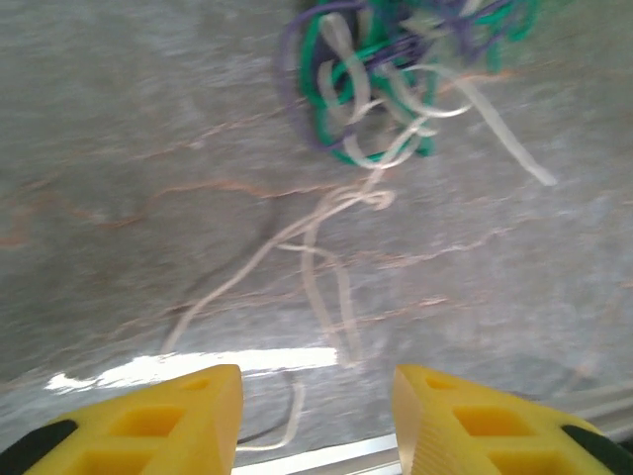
depth reading for the surface at (487, 45): 19.9 centimeters
depth reading for the surface at (499, 410): 7.0 centimeters
depth reading for the surface at (413, 163): 18.3 centimeters
depth reading for the surface at (591, 242): 26.8 centimeters
